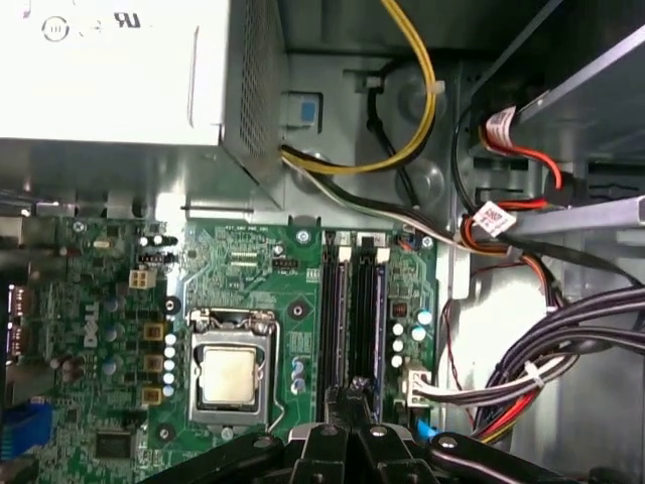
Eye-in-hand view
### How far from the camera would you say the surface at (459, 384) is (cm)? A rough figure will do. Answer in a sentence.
The surface at (459, 384) has a depth from the camera of 24cm.

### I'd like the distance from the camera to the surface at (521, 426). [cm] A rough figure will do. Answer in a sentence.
The camera is separated from the surface at (521, 426) by 25cm.

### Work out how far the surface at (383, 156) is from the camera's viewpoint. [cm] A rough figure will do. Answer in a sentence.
The surface at (383, 156) lies at roughly 25cm from the camera.

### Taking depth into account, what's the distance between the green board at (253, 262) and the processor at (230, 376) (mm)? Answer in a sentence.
Taking depth into account, the green board at (253, 262) and the processor at (230, 376) are 66mm apart.

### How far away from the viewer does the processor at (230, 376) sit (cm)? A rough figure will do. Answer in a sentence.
The z-distance from the camera to the processor at (230, 376) is 23cm.

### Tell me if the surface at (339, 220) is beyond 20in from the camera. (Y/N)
N

